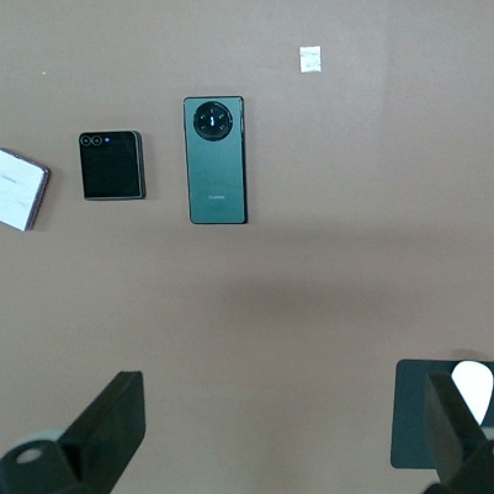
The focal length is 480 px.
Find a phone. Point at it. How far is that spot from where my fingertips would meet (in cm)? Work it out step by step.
Where the fingertips would meet: at (285, 384), depth ~ 16.4 cm
Phone: at (214, 117), depth ~ 57.6 cm
Ahead = object depth - fingertip depth = 57.6 - 16.4 = 41.2 cm
Right of the fingertips ~ -11.1 cm
Down from the fingertips ~ -16.6 cm
Total distance = sqrt(ahead**2 + right**2 + down**2) = sqrt(41.2**2 + (-11.1)**2 + (-16.6)**2) = 45.8 cm
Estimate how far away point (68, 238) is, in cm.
60.9
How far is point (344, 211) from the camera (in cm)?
60.3
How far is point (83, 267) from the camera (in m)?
0.616
